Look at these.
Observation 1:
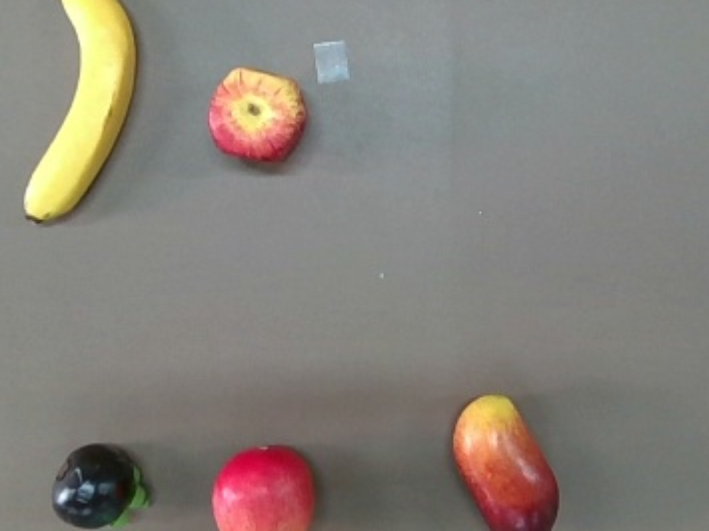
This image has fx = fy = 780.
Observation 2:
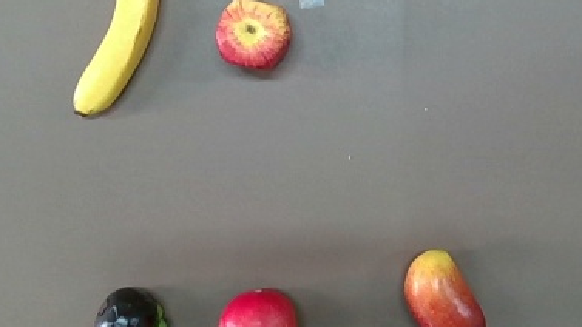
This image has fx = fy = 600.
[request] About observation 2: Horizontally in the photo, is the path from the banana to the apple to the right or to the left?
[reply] right
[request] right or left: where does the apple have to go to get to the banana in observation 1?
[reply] left
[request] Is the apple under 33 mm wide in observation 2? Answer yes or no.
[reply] no
